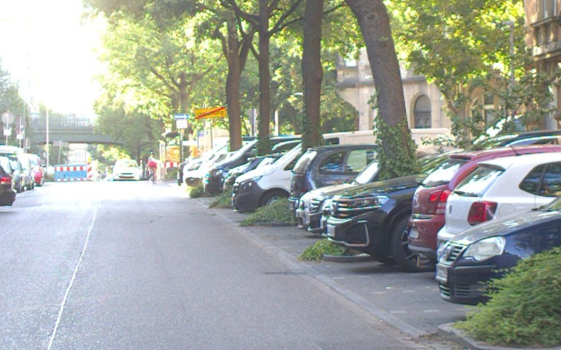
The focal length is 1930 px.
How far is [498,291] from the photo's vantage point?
1493cm

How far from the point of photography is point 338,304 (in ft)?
65.0

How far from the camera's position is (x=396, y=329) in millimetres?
17034

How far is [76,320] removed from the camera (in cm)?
1764

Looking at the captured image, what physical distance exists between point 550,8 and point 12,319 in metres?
34.4

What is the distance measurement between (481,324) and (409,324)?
8.06 feet

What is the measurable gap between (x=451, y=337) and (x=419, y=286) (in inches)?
236

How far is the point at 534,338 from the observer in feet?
46.2

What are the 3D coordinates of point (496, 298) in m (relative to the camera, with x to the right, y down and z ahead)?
(1.68, 0.96, 15.14)

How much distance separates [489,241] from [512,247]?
12.8 inches

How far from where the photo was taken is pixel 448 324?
1718 cm

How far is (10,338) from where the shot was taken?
16.0 meters

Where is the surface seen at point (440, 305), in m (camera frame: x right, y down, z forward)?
(1.60, 1.31, 19.42)

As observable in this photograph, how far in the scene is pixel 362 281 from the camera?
2289 centimetres

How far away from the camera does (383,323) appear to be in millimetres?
17527

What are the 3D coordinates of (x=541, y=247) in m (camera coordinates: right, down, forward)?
(2.21, 0.61, 16.42)
